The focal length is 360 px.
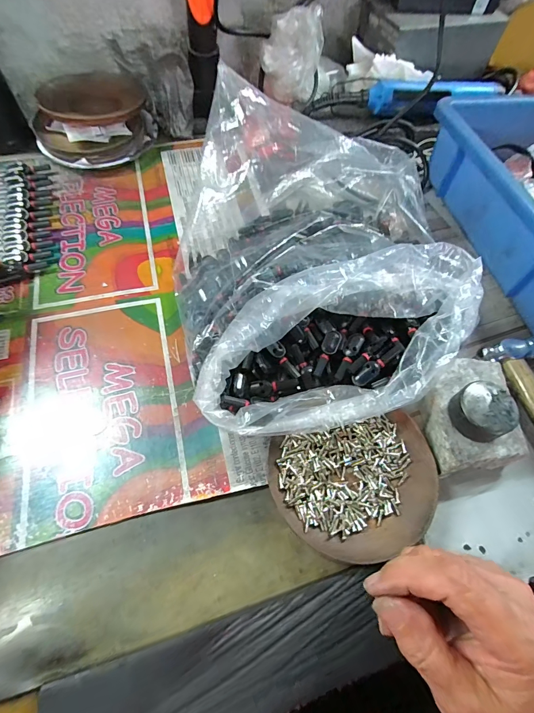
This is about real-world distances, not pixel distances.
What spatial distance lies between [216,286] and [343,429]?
0.509 feet

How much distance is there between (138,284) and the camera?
0.333 meters

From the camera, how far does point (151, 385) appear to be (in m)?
0.285

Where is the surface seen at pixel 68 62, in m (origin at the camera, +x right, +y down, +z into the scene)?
(-0.229, -0.339, 0.413)

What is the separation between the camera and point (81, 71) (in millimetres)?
427

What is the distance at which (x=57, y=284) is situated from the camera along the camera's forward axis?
328 mm

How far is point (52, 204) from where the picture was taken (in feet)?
1.231

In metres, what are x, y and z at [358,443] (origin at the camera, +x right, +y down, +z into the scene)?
(0.066, 0.063, 0.258)

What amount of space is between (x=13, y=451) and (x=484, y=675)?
304 millimetres

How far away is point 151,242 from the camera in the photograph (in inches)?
14.21

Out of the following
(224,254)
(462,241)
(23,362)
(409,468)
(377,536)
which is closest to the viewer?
(377,536)

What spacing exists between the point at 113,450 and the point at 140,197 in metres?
0.277

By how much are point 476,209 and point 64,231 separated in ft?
1.362

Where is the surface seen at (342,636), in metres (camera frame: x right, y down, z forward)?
(0.043, 0.160, 0.204)

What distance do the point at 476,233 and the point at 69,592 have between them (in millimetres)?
457

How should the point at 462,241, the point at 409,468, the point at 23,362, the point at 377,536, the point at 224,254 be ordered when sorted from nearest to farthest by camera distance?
1. the point at 377,536
2. the point at 409,468
3. the point at 23,362
4. the point at 224,254
5. the point at 462,241

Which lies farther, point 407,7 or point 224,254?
point 407,7

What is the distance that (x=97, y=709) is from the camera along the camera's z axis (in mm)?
183

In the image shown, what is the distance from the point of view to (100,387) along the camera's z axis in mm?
281

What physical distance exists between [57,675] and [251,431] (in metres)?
0.167

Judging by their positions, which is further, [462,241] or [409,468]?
[462,241]

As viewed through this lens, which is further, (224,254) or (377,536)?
(224,254)

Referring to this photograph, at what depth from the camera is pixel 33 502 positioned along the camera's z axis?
238 millimetres
